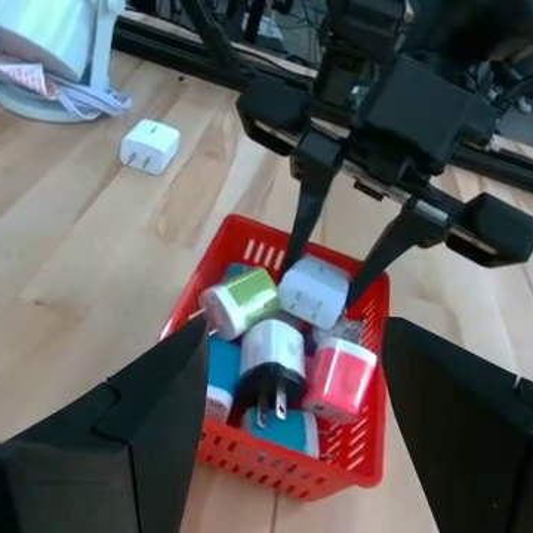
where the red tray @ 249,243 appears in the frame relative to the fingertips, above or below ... Above
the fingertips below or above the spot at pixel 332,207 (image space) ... Below
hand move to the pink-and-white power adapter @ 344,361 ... Right: 3.1 centimeters, then down: 7.7 centimeters, then forward: 11.5 centimeters
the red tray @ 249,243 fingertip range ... 20.4 centimeters
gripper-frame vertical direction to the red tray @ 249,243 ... Down
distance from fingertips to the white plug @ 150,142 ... 35.0 centimeters
